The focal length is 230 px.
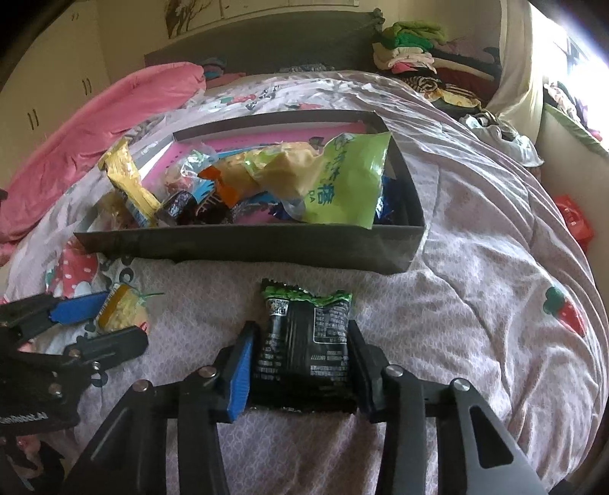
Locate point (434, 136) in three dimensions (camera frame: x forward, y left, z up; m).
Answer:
(0.252, -0.186, 0.183)

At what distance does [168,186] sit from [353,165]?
0.526 feet

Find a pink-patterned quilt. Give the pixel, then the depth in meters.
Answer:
[476,267], 0.126 meters

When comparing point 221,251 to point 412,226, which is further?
point 221,251

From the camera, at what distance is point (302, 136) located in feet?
0.842

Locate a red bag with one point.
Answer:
[575, 221]

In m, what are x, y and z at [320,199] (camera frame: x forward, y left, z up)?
(0.118, -0.010, 0.035)

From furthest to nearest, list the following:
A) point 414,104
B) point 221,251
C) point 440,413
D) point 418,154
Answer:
point 414,104 > point 418,154 > point 221,251 > point 440,413

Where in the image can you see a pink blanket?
[95,126]

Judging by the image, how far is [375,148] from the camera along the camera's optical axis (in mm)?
114

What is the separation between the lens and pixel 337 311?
0.110m

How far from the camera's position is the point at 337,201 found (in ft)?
0.359

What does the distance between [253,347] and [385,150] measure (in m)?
0.124

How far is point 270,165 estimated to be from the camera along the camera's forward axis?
0.416ft

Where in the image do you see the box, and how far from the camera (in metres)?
(247, 244), 0.131 metres

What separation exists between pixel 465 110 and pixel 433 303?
162.4cm

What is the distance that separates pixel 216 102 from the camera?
454 millimetres

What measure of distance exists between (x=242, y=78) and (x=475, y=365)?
6.566 ft

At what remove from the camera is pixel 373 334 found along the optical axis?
0.365 ft

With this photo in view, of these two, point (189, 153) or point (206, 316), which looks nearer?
point (206, 316)

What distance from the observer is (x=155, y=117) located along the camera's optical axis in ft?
1.425
